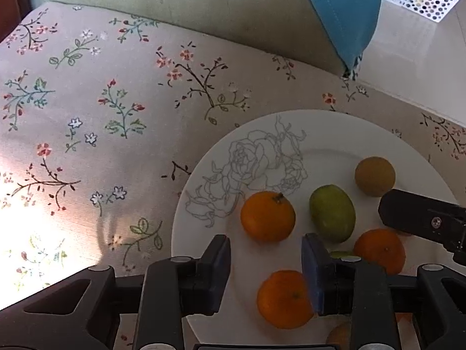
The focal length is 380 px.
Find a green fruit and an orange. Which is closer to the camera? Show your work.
Green fruit: at (332, 210), depth ≈ 22.0 cm
Orange: at (282, 299), depth ≈ 18.3 cm
Depths: 18.3 < 22.0
Closer to the camera: orange
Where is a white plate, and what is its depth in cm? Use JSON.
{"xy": [293, 152], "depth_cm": 25.7}
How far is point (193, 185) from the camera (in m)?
0.22
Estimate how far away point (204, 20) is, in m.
0.30
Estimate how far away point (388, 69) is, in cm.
93.1
